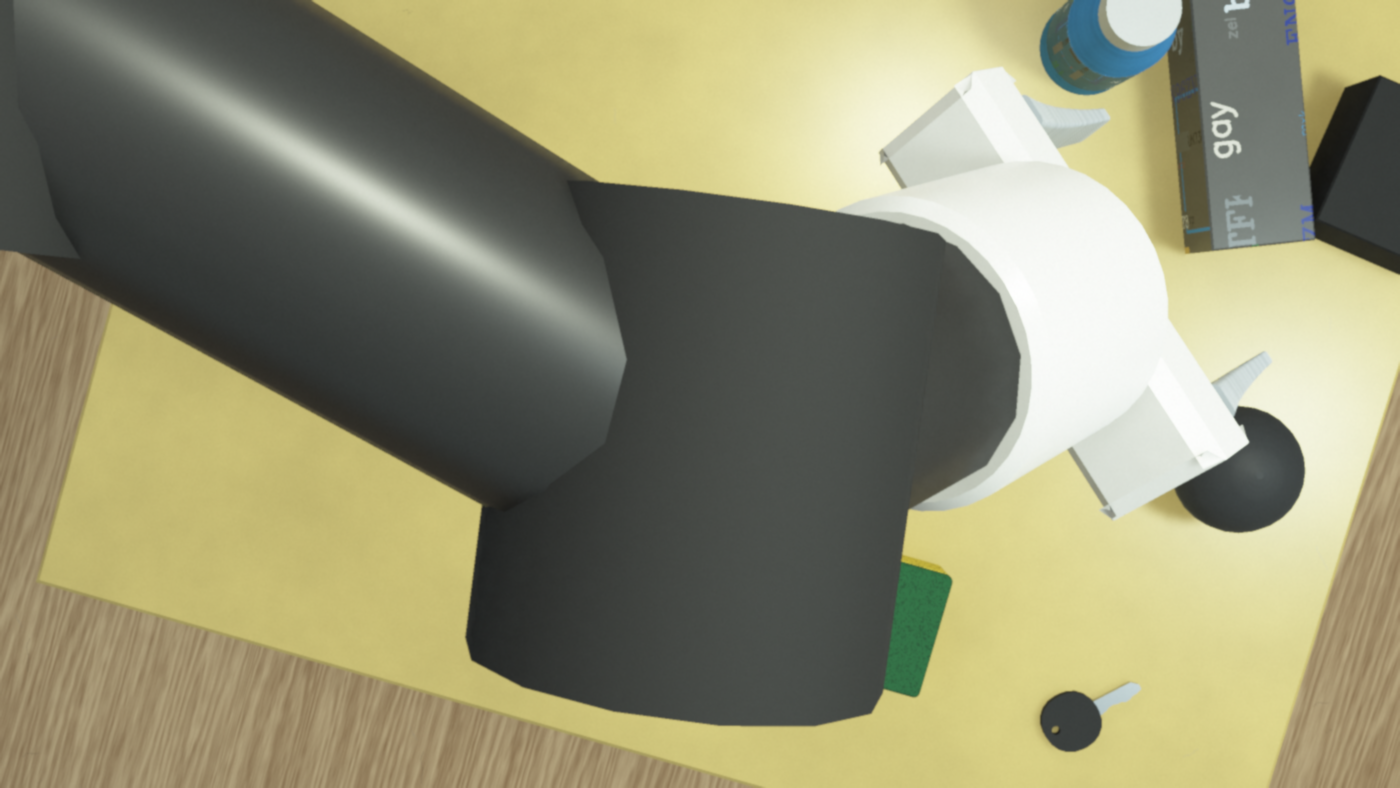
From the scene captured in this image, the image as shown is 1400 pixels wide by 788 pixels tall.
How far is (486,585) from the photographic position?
0.906ft

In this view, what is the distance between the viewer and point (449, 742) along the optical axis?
4.528 feet

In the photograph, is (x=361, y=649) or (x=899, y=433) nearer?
(x=899, y=433)

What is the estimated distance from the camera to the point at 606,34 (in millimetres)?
703

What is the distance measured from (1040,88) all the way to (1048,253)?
392mm

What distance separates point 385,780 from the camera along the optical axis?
1.382 meters

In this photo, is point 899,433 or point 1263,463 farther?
point 1263,463

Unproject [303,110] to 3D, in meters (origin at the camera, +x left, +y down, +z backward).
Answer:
(0.062, -0.044, -0.241)

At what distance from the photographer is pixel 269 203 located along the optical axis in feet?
0.783

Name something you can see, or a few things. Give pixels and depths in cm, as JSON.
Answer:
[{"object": "key", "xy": [1080, 716], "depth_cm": 71.6}]

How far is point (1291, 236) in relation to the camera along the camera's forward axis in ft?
2.196

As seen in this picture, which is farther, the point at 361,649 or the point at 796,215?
the point at 361,649

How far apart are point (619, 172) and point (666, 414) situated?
18.35 inches

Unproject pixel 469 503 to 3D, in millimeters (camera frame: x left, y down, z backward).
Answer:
(107, 51, -715)

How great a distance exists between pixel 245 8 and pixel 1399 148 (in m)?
0.569

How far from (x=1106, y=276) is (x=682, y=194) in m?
0.136

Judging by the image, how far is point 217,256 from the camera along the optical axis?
0.241 metres

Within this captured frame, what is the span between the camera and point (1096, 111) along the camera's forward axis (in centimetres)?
46.1
